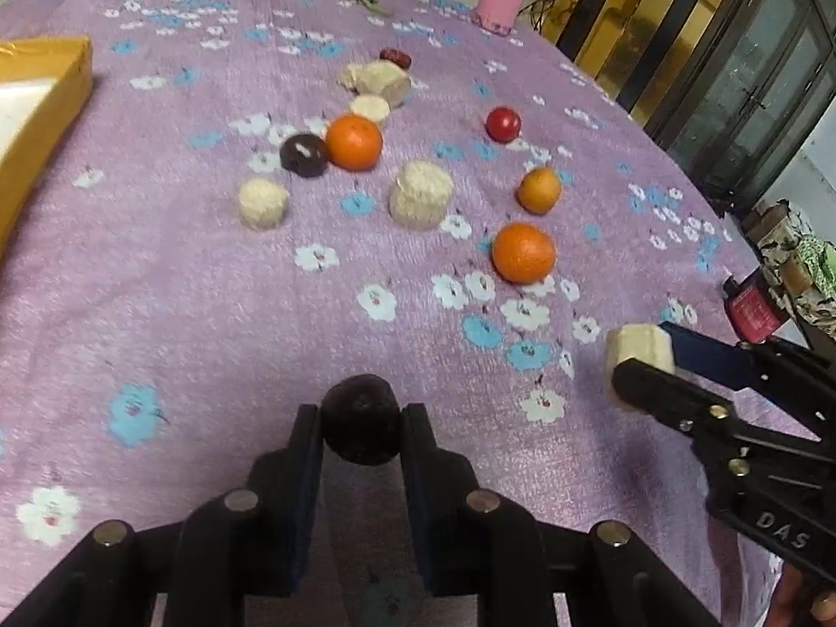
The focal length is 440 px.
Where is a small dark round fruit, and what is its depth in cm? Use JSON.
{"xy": [359, 412], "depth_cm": 11.5}
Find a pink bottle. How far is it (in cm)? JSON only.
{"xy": [490, 15], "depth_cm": 54.4}
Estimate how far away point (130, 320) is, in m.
0.161
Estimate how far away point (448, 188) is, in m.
0.221
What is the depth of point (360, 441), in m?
0.115
